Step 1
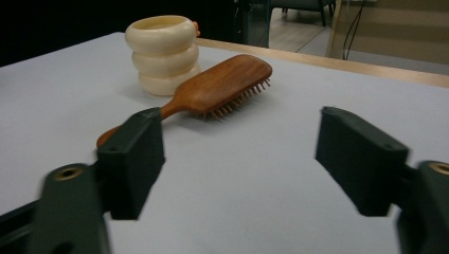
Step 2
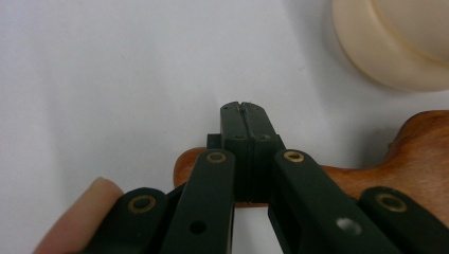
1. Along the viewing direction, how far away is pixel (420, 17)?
roughly 97 millimetres
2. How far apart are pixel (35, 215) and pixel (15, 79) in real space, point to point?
roughly 79 millimetres
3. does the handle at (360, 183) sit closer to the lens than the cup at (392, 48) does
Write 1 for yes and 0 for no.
1
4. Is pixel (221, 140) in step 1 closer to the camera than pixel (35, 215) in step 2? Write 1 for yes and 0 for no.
0
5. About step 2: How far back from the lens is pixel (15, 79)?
roughly 134 millimetres
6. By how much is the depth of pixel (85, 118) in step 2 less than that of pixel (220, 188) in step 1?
85 millimetres
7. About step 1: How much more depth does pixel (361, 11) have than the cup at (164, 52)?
roughly 960 millimetres
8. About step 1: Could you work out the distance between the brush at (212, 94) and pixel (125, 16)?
roughly 864 millimetres
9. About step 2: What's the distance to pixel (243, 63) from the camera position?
roughly 147 millimetres
